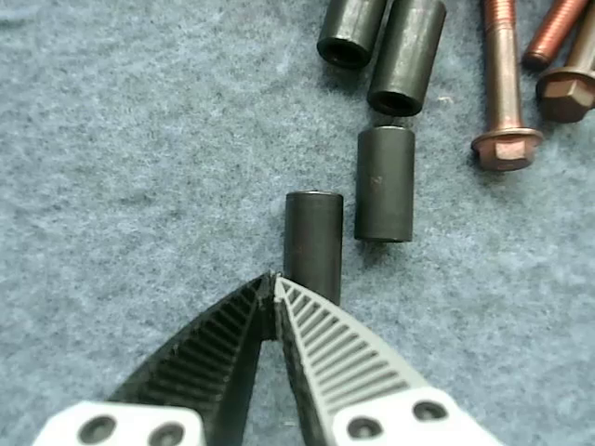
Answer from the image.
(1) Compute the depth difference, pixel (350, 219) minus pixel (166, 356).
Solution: From the viewpoint, pixel (350, 219) is farther than pixel (166, 356) by approximately 4.6 cm.
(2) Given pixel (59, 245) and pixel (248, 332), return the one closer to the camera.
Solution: Of the two, pixel (59, 245) and pixel (248, 332), the one nearest the camera is pixel (248, 332).
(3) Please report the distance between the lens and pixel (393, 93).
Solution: The z-distance from the camera to pixel (393, 93) is 12.8 cm.
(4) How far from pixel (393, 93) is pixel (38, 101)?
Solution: Taking depth into account, pixel (38, 101) and pixel (393, 93) are 11.3 cm apart.
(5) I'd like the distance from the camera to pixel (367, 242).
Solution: From the viewpoint of this photo, pixel (367, 242) is 13.8 cm away.
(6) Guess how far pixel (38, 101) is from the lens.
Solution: The z-distance from the camera to pixel (38, 101) is 13.5 cm.
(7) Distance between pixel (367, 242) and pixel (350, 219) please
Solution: The direct distance between pixel (367, 242) and pixel (350, 219) works out to 1.0 cm.
